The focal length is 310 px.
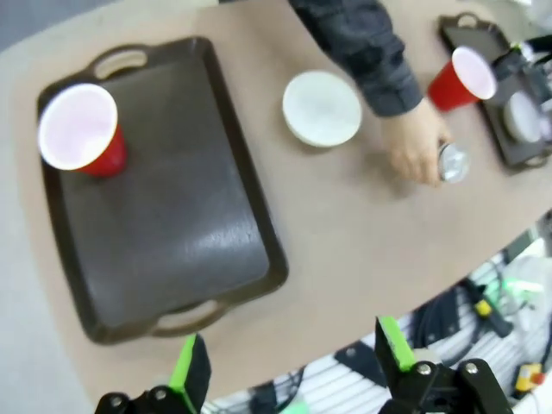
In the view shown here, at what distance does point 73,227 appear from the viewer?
0.366 metres

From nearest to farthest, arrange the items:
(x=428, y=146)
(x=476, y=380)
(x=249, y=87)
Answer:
(x=476, y=380) < (x=428, y=146) < (x=249, y=87)

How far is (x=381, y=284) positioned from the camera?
421 millimetres

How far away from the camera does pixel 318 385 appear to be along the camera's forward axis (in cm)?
53.2

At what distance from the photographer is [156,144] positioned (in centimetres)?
39.9

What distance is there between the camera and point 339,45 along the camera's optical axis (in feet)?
0.991

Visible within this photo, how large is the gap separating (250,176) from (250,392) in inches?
14.83

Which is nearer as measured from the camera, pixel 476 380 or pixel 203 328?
pixel 476 380

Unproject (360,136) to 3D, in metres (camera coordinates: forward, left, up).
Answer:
(0.439, -0.134, 0.113)

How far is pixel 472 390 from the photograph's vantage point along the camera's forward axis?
72 millimetres

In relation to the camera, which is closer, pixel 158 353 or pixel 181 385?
pixel 181 385

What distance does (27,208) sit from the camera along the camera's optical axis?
13.79 inches

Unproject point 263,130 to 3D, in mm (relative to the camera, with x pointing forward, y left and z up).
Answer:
(421, 8, 114)

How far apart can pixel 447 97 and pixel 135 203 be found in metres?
0.493

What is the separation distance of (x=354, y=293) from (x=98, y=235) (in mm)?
357

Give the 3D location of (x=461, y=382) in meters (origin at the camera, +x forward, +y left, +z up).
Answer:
(0.078, -0.063, -0.055)

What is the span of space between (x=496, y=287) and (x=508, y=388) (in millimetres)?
357

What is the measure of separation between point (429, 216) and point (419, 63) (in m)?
0.278

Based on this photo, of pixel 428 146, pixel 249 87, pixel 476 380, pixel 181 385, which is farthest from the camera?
pixel 249 87

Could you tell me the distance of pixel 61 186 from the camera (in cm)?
36.7

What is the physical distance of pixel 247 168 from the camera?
396mm

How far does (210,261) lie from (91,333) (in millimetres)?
190

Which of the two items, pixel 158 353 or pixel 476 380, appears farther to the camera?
pixel 158 353
